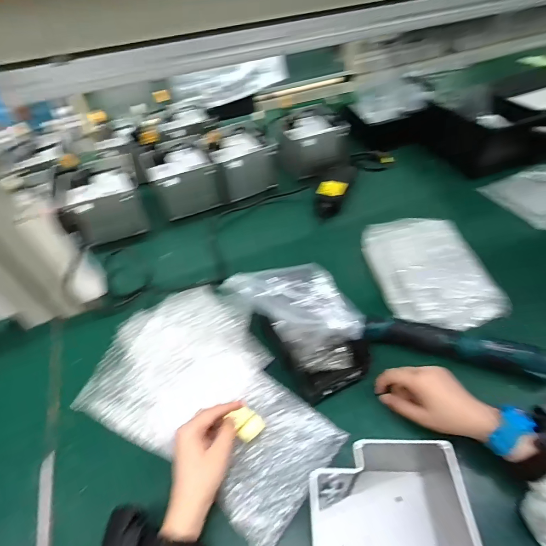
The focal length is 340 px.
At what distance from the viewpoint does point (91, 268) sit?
539mm

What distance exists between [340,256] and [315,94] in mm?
1511

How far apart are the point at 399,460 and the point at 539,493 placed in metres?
0.133

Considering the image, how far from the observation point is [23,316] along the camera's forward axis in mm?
538

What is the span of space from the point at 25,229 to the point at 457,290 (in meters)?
0.638

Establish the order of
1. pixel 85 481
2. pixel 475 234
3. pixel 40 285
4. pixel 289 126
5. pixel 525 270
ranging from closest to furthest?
pixel 85 481
pixel 40 285
pixel 289 126
pixel 525 270
pixel 475 234

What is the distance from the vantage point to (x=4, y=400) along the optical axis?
48.5 centimetres

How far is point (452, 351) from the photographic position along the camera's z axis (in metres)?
0.467

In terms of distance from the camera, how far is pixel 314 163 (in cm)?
83.6

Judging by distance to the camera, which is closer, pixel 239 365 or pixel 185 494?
pixel 185 494

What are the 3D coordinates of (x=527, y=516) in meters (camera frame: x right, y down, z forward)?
(0.261, 0.249, 0.347)

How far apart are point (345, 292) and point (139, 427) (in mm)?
382

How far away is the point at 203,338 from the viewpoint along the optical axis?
0.514m

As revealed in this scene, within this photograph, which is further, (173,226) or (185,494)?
(173,226)

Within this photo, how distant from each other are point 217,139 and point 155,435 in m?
0.609

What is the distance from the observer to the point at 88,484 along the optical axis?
16.06 inches

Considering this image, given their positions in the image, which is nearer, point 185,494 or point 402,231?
point 185,494

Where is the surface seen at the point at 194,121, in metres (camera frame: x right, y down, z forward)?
(-0.203, -0.391, 0.872)

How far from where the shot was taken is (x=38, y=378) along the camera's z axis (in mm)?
502

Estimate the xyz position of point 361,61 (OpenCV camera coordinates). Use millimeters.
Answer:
(388, -927, 1484)

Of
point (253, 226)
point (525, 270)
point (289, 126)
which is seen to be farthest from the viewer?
point (525, 270)

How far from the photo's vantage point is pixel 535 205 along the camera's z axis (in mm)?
797

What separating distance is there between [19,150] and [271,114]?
588 millimetres
